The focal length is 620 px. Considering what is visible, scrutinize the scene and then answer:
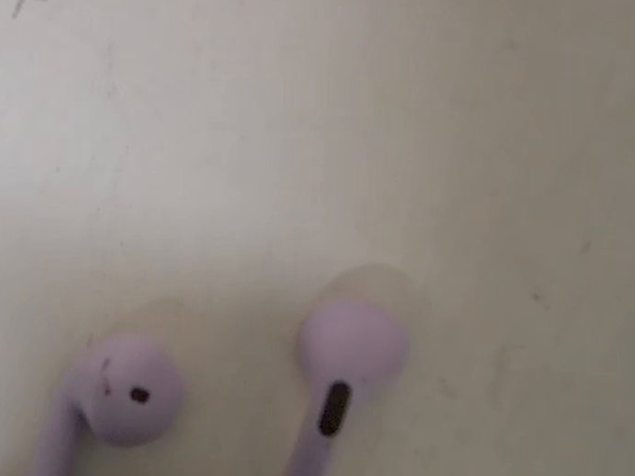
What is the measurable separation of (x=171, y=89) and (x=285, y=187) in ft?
0.076

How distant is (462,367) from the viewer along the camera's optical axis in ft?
0.359

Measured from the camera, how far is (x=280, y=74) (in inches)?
3.96

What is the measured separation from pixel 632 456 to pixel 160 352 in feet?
0.258

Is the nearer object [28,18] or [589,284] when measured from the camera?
[28,18]

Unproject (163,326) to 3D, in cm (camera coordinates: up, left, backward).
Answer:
(-1.3, 2.4, -9.4)

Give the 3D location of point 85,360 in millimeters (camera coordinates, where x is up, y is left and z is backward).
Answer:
(-18, 35, -88)

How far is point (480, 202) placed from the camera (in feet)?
0.362

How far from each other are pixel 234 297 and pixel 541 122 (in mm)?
56

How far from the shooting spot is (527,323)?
0.369ft

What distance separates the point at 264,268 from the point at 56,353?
0.117 ft

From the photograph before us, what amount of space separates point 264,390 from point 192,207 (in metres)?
0.030

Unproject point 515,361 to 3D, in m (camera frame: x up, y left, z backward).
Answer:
(-0.019, -0.030, -0.112)

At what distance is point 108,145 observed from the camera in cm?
9.2

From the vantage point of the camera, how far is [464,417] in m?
0.109

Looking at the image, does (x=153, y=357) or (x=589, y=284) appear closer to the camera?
(x=153, y=357)

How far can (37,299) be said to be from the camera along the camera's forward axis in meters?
0.088

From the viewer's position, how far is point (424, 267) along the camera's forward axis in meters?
0.108

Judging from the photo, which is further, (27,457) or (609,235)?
(609,235)

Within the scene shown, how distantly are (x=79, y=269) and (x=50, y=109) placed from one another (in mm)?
24

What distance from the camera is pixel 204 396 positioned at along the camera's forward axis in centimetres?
9.6
